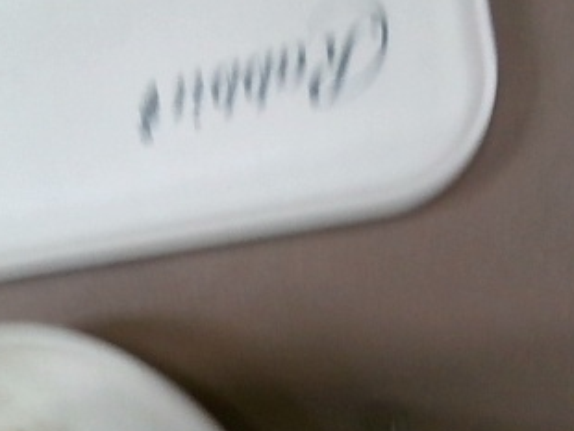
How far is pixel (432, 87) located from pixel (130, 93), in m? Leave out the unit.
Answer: 0.101
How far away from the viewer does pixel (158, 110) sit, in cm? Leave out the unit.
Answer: 23.3
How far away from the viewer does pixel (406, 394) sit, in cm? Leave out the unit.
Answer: 19.9
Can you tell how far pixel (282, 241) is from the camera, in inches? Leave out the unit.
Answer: 8.5
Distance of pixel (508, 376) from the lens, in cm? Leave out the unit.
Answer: 18.7
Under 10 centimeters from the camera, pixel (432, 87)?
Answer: no
